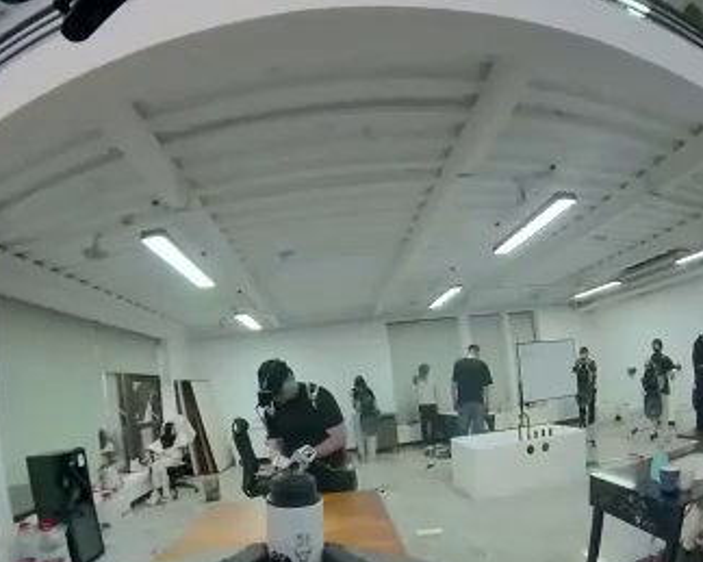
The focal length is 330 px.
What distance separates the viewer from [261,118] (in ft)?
6.295

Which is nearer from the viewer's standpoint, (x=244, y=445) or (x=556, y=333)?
(x=244, y=445)

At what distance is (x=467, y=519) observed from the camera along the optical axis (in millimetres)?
2720

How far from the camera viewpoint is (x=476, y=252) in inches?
174.78

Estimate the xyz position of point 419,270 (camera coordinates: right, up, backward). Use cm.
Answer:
(97.2, 16.9, -482.4)

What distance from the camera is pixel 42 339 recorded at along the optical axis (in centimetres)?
257.6

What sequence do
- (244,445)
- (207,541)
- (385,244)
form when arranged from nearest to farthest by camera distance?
(207,541) → (244,445) → (385,244)

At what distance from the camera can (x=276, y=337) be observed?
5.268 m

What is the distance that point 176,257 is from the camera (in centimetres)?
247.3

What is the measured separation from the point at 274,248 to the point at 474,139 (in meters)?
2.217

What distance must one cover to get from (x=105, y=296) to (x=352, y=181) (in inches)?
133.82

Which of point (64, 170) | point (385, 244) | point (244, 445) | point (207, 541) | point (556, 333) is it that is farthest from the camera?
point (556, 333)

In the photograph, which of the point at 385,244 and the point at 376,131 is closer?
the point at 376,131

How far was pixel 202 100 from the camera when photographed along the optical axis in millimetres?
1681

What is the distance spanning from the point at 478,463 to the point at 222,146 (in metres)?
3.903

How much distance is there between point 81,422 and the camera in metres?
2.870

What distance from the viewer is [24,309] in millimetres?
2417

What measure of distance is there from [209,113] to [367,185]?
52.83 inches

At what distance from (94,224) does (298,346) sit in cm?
362.5

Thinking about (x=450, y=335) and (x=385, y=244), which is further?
(x=450, y=335)

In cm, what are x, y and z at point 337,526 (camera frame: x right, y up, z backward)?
(-2.7, -109.1, -120.6)

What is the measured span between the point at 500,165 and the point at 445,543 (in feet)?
10.590

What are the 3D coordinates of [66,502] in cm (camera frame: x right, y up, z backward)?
(-241.8, -174.5, -168.2)
